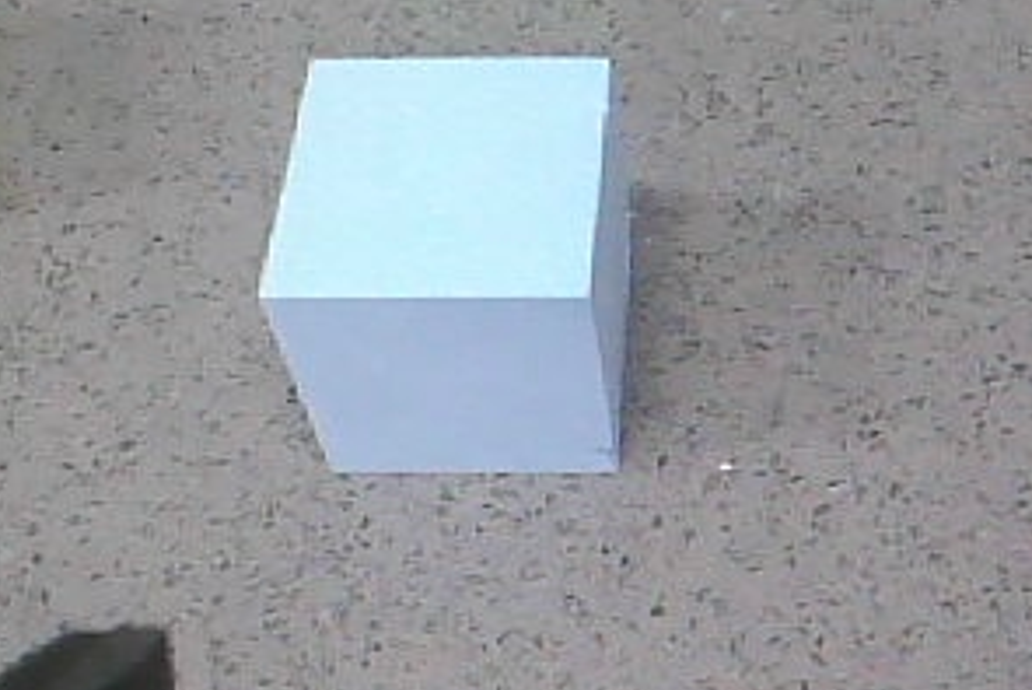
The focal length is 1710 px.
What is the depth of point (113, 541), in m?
0.349
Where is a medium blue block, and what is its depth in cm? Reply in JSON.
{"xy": [446, 267], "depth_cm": 31.0}
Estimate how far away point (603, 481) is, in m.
0.353
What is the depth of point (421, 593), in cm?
33.9
